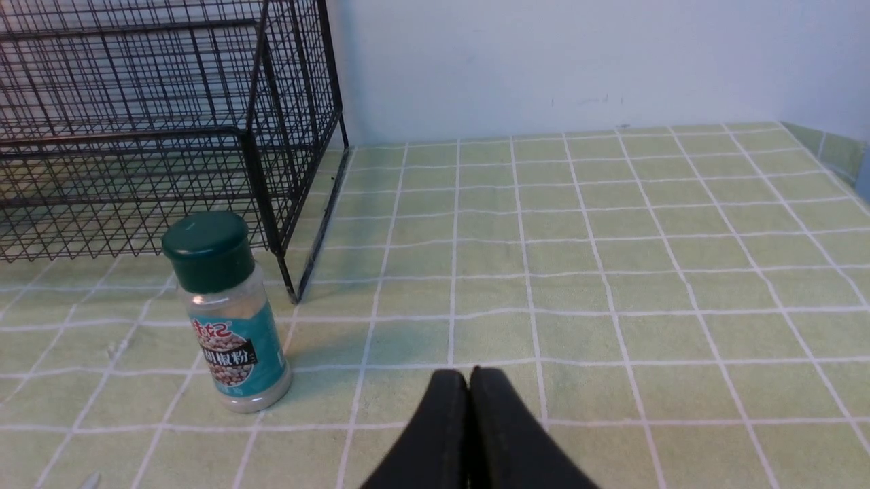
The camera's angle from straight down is 56 deg.
